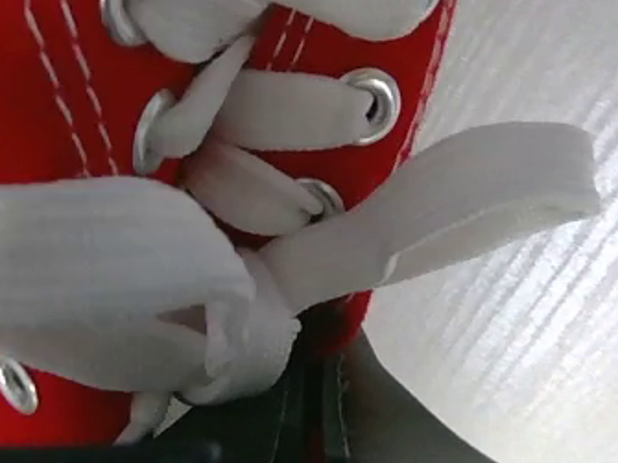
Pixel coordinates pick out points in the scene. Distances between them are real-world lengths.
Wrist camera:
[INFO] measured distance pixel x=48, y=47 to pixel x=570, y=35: 0.096 metres
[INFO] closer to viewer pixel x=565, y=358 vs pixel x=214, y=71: pixel x=214, y=71
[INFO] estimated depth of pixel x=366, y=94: 0.100 metres
